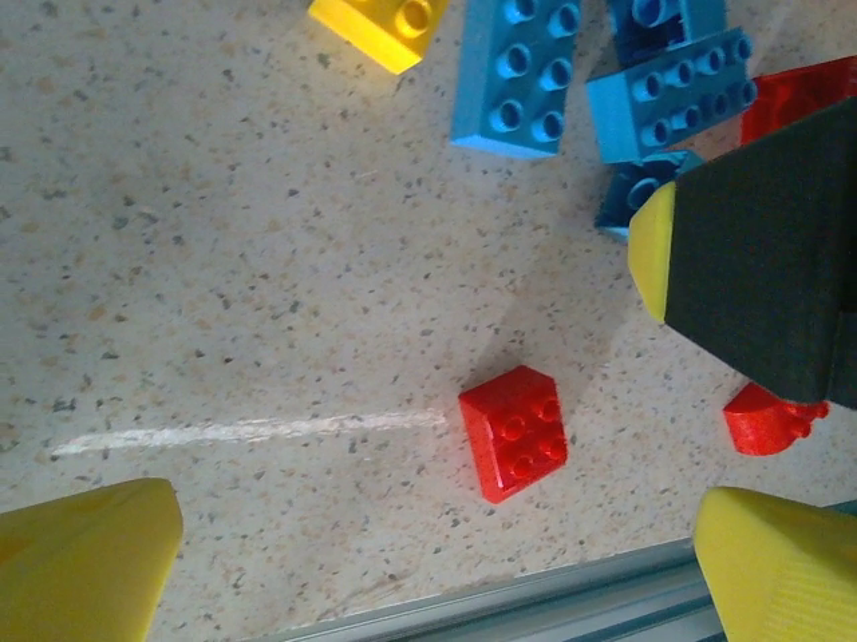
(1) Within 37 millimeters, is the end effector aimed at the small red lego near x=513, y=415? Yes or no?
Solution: no
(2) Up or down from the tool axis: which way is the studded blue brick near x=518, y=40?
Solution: up
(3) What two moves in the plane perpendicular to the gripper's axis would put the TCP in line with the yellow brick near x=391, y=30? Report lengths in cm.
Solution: 1.3 centimeters left / 7.9 centimeters up
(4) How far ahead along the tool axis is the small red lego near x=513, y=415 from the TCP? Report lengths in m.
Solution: 0.082 meters
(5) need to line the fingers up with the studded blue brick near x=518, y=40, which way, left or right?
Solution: right
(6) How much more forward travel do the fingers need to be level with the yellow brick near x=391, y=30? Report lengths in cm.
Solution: 9.4 centimeters
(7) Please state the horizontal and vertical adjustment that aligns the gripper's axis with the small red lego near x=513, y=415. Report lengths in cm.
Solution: 2.7 centimeters right / 4.1 centimeters down
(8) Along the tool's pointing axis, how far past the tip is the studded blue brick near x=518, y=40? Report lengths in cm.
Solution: 11.3 centimeters
